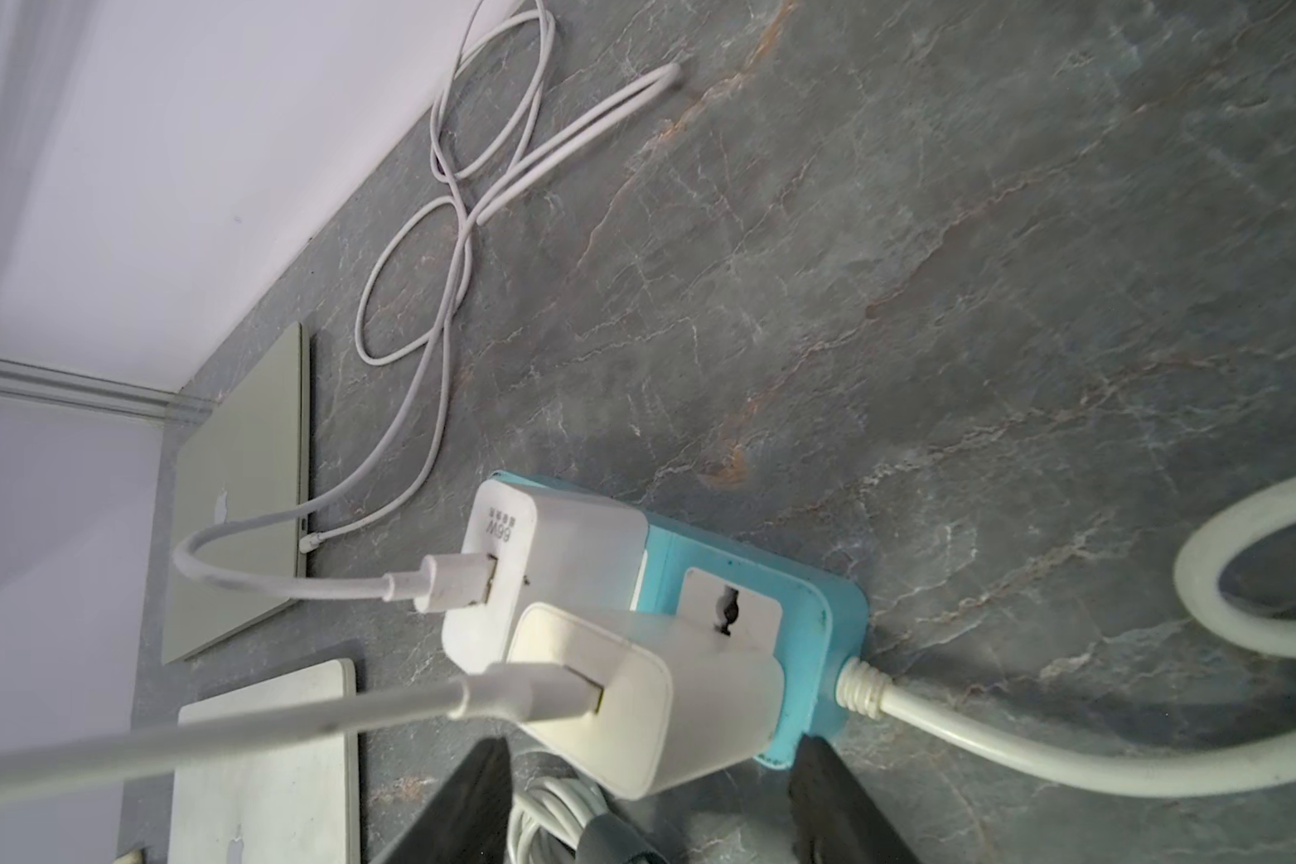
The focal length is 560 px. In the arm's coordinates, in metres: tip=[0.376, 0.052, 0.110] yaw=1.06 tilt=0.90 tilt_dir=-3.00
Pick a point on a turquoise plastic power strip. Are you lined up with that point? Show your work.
Turquoise plastic power strip: at (820, 600)
Spot straight below the gripper: (803, 710)
Gap right in the picture ≈ 0.006 m
Gap up in the picture ≈ 0.026 m
Picture right, in the arm's axes = (cos(yaw), sin(yaw)) = (cos(1.06), sin(1.06)) = (0.489, 0.872)
Picture up, in the arm's axes = (-sin(yaw), cos(yaw)) = (-0.872, 0.489)
Move = gap right × picture right + gap up × picture up = 0.006 × (0.489, 0.872) + 0.026 × (-0.872, 0.489) = (-0.020, 0.018) m
Target = tip + move = (0.376, 0.052) + (-0.020, 0.018) = (0.356, 0.070) m
Distance to move = √((-0.020)² + 0.018²) = 0.027 m
Lined up (within 0.02 m)? 0.027 ≥ 0.02, so no
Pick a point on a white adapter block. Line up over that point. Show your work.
White adapter block: at (567, 541)
Spot straight below the gripper: (803, 710)
Gap right in the picture ≈ -0.050 m
Gap up in the picture ≈ 0.041 m
Picture right, in the arm's axes = (cos(yaw), sin(yaw)) = (cos(1.06), sin(1.06)) = (0.489, 0.872)
Picture up, in the arm's axes = (-sin(yaw), cos(yaw)) = (-0.872, 0.489)
Move = gap right × picture right + gap up × picture up = -0.050 × (0.489, 0.872) + 0.041 × (-0.872, 0.489) = (-0.060, -0.024) m
Target = tip + move = (0.376, 0.052) + (-0.060, -0.024) = (0.316, 0.028) m
Distance to move = √((-0.060)² + (-0.024)²) = 0.065 m
Lined up already (within 0.02 m)? 0.065 ≥ 0.02, so no
